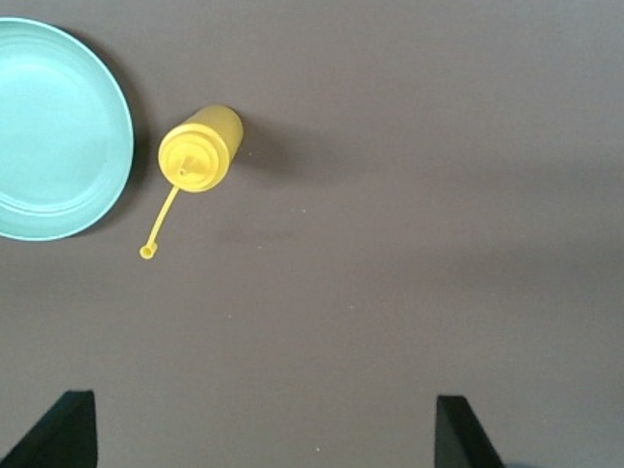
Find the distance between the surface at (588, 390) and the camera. 0.61 meters.
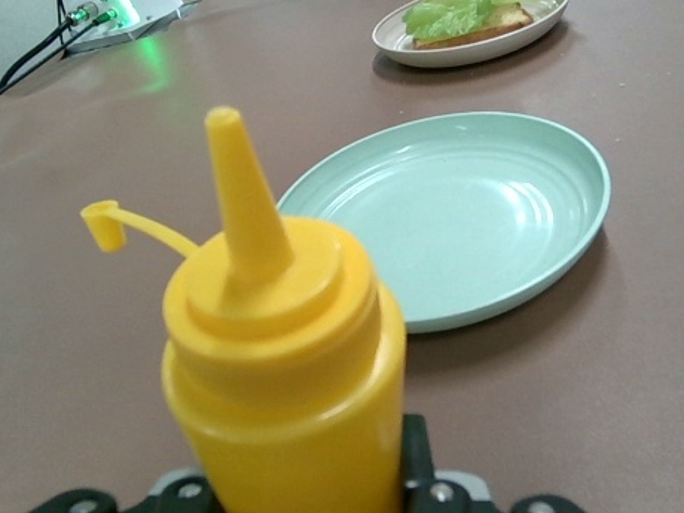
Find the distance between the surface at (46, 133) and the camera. 0.73 meters.
